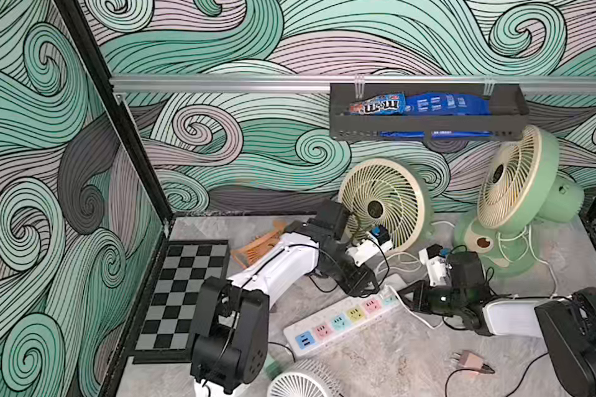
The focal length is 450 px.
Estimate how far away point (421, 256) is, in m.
0.969
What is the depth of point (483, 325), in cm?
77.9
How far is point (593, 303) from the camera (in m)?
0.590
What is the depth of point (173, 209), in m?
1.262
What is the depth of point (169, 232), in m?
1.216
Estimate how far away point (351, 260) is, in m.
0.893
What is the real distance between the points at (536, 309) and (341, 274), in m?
0.389
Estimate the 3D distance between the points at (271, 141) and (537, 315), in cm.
76.5
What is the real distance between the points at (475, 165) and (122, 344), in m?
0.956
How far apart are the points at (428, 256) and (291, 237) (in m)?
0.338
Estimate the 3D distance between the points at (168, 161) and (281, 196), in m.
0.295
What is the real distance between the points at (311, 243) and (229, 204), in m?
0.604
